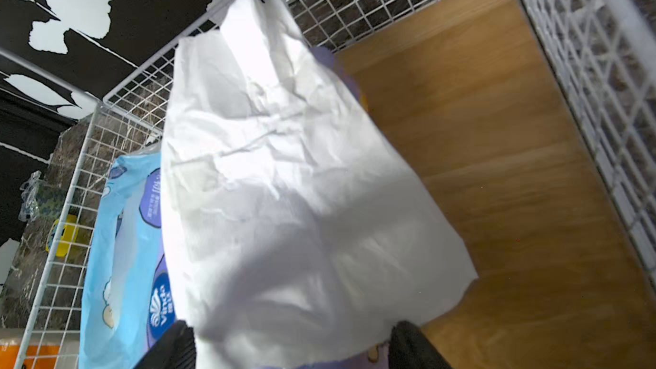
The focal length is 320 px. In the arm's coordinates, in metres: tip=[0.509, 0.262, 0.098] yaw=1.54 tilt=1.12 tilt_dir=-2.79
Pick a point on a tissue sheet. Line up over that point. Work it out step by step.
Tissue sheet: at (277, 177)
Where the gripper would land: (289, 333)
Error right in the picture ≈ 0.001 m
Error up in the picture ≈ 0.045 m
Picture right, in the arm's axes = (cos(yaw), sin(yaw)) = (cos(1.54), sin(1.54)) = (0.031, 1.000)
Picture up, in the arm's axes = (-sin(yaw), cos(yaw)) = (-1.000, 0.031)
Move = error right × picture right + error up × picture up = 0.001 × (0.031, 1.000) + 0.045 × (-1.000, 0.031) = (-0.045, 0.002) m
Target = tip + move = (0.509, 0.262) + (-0.045, 0.002) = (0.464, 0.264) m
Length of the move = √((-0.045)² + 0.002²) = 0.045 m
Lined up before the move (within 0.02 m)? 0.045 ≥ 0.02, so no
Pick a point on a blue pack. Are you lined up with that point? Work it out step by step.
Blue pack: at (128, 307)
Where the gripper would land: (289, 333)
Error right in the picture ≈ -0.136 m
Error up in the picture ≈ 0.015 m
Picture right, in the arm's axes = (cos(yaw), sin(yaw)) = (cos(1.54), sin(1.54)) = (0.031, 1.000)
Picture up, in the arm's axes = (-sin(yaw), cos(yaw)) = (-1.000, 0.031)
Move = error right × picture right + error up × picture up = -0.136 × (0.031, 1.000) + 0.015 × (-1.000, 0.031) = (-0.019, -0.136) m
Target = tip + move = (0.509, 0.262) + (-0.019, -0.136) = (0.490, 0.126) m
Length of the move = √((-0.019)² + (-0.136)²) = 0.137 m
Lined up (within 0.02 m)? 0.137 ≥ 0.02, so no
